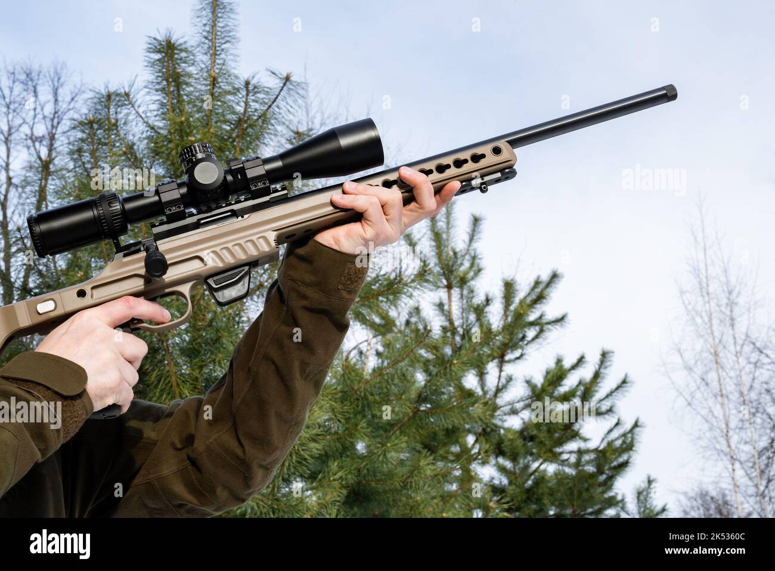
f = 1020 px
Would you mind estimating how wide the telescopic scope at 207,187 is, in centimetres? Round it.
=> Edge to edge, the telescopic scope at 207,187 spans 6 centimetres.
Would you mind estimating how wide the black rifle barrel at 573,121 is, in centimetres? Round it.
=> Edge to edge, the black rifle barrel at 573,121 spans 2 centimetres.
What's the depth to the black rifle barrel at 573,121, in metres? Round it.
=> The black rifle barrel at 573,121 appears at a camera distance of 1.13 metres.
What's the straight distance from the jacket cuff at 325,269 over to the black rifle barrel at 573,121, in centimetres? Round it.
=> In the real scene, the jacket cuff at 325,269 and the black rifle barrel at 573,121 are separated by 33 centimetres, point to point.
